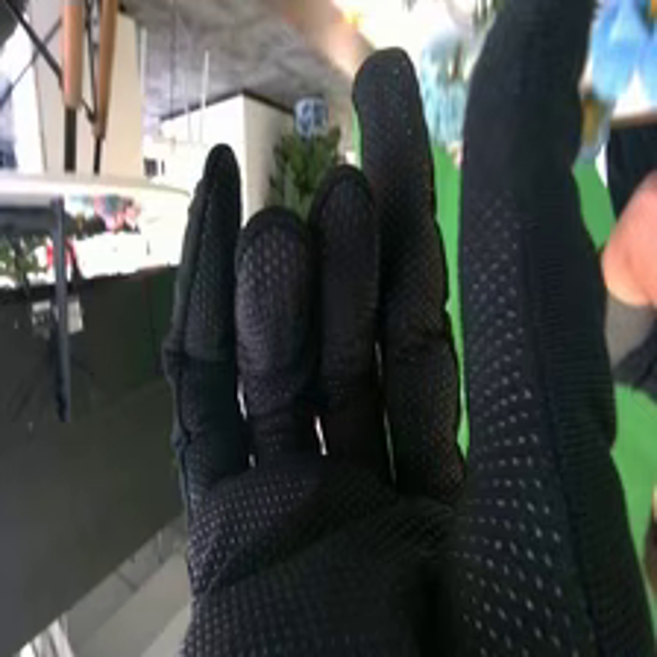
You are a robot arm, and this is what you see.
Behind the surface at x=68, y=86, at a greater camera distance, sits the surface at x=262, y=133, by 2967 mm.
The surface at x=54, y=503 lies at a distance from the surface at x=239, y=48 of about 2359 mm.
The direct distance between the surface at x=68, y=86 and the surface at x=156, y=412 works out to 403 mm.
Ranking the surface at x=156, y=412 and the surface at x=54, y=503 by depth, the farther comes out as the surface at x=156, y=412.
